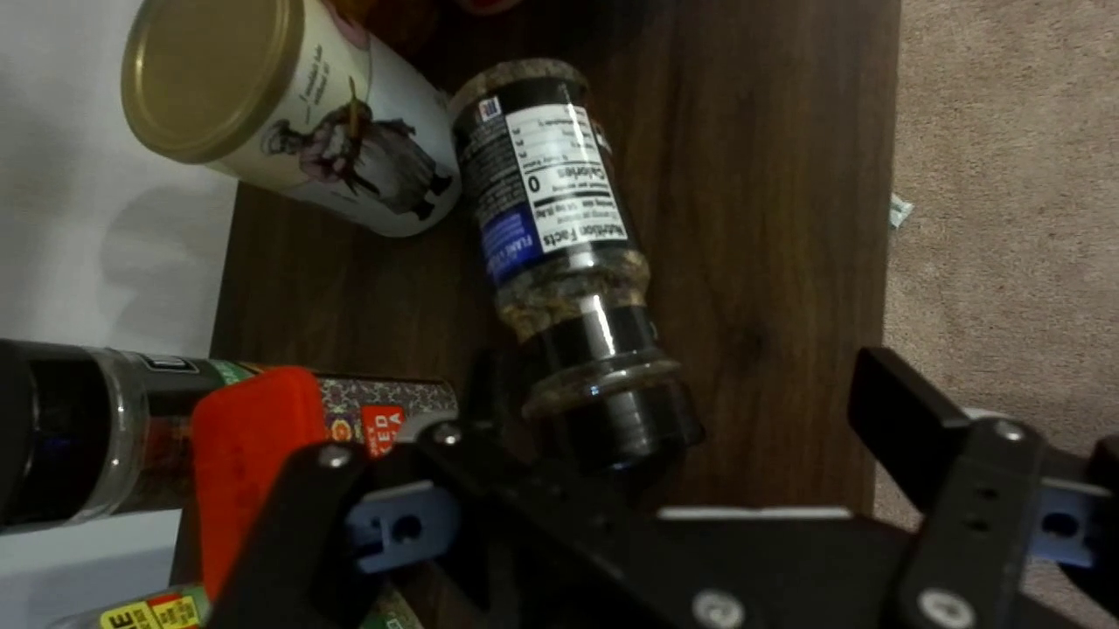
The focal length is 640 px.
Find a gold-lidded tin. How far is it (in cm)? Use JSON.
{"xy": [269, 94], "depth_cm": 17.7}
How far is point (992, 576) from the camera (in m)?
0.07
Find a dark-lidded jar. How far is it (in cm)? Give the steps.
Pixel: (608, 404)
Opposite edges: (496, 66), (627, 466)
Span in pixels = √((627 − 496)² + (466 − 66)²) = 421 px
Physical span ≈ 13.0 cm
Depth = focal length × physical span / span in pixels = 640 × 13.0 / 421 = 19.8 cm
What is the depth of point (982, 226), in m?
1.15
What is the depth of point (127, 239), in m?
0.38
